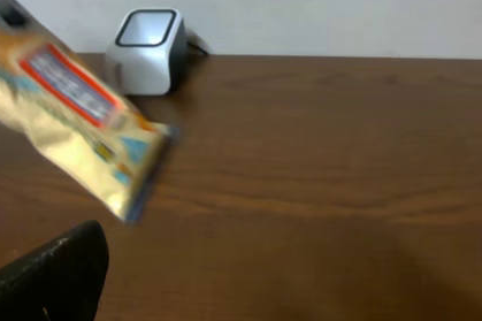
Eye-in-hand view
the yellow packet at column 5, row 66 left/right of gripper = left
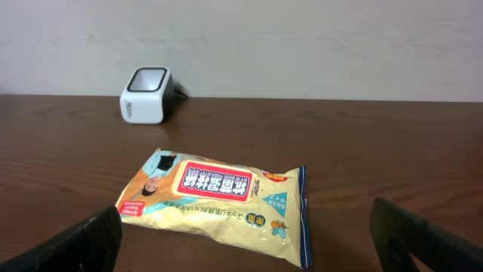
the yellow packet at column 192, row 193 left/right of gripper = left
